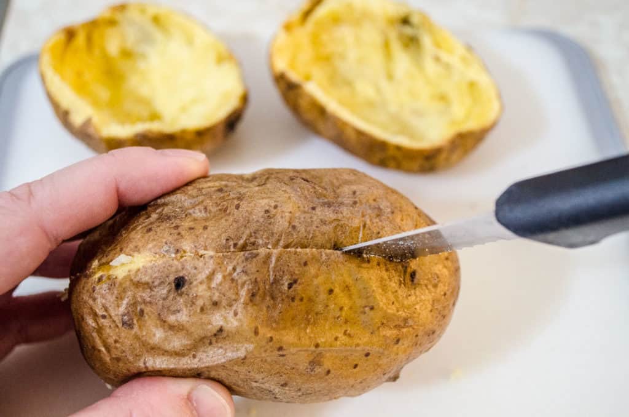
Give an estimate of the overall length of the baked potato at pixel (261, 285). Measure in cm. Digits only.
11.0

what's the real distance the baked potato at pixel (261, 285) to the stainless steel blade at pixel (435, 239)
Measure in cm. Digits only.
5.2

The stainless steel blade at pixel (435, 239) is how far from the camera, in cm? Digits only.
25.6

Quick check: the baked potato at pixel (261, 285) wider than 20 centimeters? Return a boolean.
false

